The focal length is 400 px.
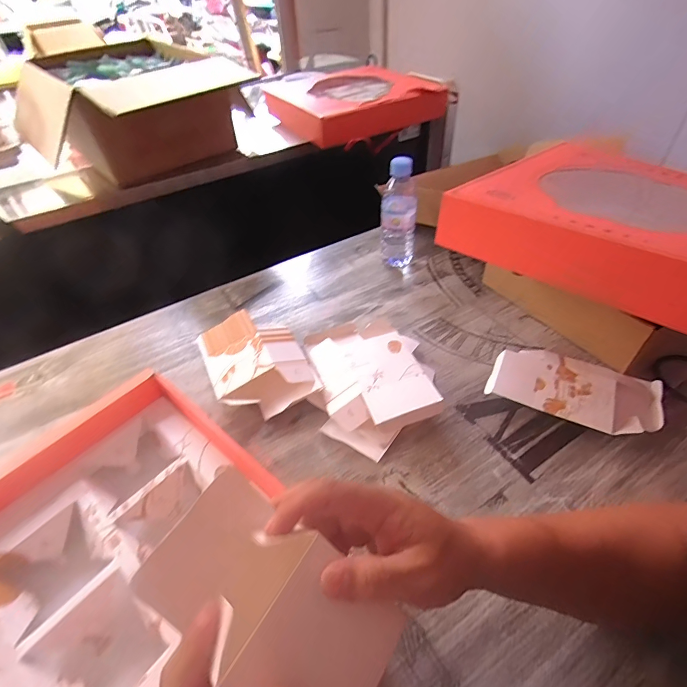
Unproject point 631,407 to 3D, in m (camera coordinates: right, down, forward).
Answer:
(0.343, 0.076, 0.475)

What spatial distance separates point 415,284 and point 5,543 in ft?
2.070

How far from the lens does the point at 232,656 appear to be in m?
0.203

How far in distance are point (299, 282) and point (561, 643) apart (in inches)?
22.95

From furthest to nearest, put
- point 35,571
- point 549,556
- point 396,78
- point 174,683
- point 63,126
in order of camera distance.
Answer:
point 396,78 > point 63,126 > point 35,571 > point 549,556 > point 174,683

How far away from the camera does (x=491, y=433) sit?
48.5 centimetres

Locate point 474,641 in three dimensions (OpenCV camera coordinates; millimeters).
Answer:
(113, 256, 342)

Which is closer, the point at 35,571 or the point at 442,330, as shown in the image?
the point at 35,571

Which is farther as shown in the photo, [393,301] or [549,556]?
[393,301]

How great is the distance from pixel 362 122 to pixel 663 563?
1137 mm

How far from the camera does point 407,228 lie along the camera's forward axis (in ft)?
2.282

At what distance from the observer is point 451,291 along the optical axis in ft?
2.234

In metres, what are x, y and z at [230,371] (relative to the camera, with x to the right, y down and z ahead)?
(-0.154, 0.038, 0.543)

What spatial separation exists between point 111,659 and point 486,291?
65.7 centimetres

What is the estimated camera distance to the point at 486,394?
0.503 meters

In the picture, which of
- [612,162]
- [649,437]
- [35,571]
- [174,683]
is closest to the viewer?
[174,683]

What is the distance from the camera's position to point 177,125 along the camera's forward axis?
2.714 feet

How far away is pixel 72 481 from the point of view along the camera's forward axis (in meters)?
0.441

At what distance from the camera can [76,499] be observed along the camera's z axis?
16.52 inches

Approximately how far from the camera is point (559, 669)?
1.069 feet

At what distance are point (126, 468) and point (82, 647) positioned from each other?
173 mm

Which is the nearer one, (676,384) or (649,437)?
(649,437)

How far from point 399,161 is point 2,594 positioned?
70.2 centimetres
